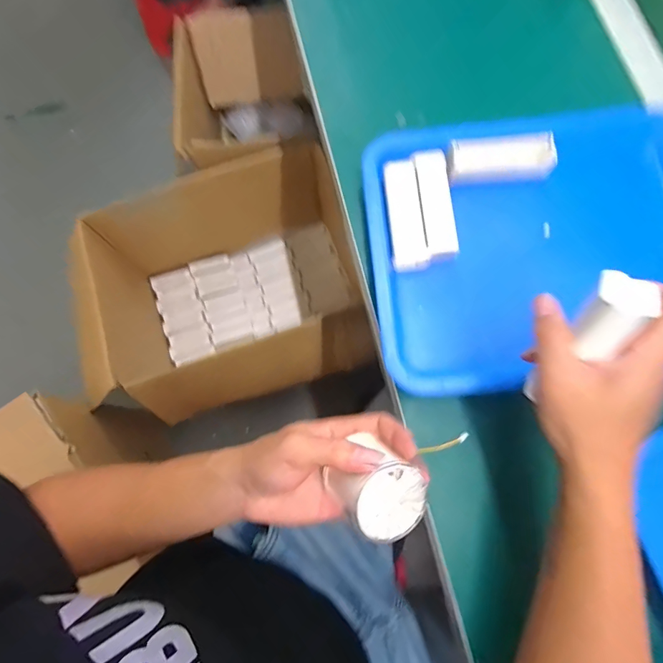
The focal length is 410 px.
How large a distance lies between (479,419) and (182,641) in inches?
12.02

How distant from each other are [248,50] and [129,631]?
1064 mm

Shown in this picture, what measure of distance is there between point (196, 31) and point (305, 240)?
50.1cm

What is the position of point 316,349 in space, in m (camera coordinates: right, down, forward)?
(-0.026, 0.032, 0.745)

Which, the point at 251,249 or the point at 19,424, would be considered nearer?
the point at 19,424

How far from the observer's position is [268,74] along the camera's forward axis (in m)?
1.009

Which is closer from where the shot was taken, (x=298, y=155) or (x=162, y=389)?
(x=162, y=389)

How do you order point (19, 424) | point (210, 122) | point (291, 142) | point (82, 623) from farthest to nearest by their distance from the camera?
point (210, 122) → point (291, 142) → point (19, 424) → point (82, 623)

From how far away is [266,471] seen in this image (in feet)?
0.957

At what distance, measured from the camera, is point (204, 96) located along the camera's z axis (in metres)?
0.973

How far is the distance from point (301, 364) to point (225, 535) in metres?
0.331

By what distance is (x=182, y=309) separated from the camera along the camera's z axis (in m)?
1.033

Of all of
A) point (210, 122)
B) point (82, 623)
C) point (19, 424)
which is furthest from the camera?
point (210, 122)

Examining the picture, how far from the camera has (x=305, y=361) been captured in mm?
751

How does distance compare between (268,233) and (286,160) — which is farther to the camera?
(268,233)

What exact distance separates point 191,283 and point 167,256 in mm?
84

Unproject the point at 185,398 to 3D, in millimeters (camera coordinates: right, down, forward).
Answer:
(-258, 118, 731)

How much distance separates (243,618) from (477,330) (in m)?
0.378

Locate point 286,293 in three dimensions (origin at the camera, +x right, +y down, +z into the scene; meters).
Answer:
(-0.116, -0.099, 1.071)

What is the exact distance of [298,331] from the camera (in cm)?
72.9

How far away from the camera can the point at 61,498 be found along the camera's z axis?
1.148ft

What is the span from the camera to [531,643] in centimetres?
27.6

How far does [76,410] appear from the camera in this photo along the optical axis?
79.0cm
